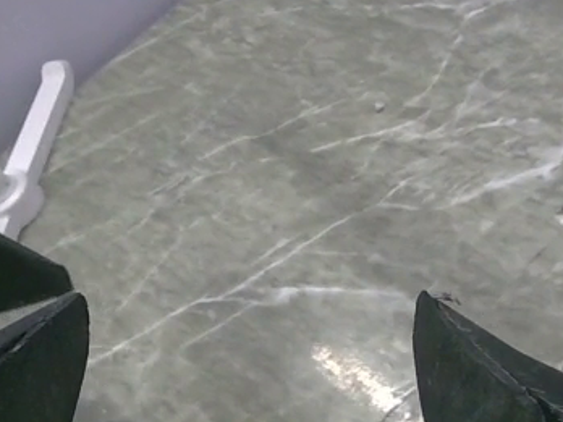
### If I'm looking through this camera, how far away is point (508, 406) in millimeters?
88

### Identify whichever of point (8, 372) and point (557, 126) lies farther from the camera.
point (557, 126)

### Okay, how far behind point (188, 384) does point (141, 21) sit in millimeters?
340

